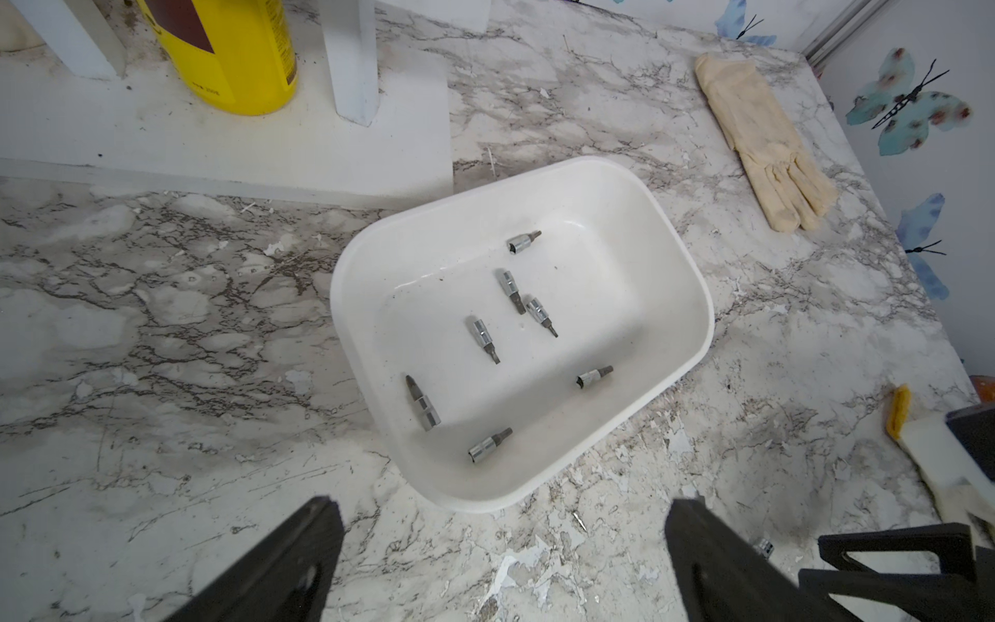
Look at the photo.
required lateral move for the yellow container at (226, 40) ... Left
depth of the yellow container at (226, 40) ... 19.8 cm
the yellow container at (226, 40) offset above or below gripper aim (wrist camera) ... Up 13.0 cm
